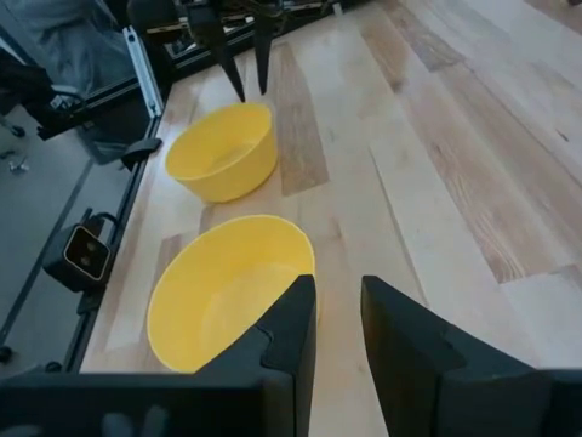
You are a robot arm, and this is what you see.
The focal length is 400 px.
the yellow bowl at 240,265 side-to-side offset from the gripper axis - left: 5.7 cm
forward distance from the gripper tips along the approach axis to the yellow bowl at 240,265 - 18.3 cm
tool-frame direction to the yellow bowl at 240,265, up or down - down
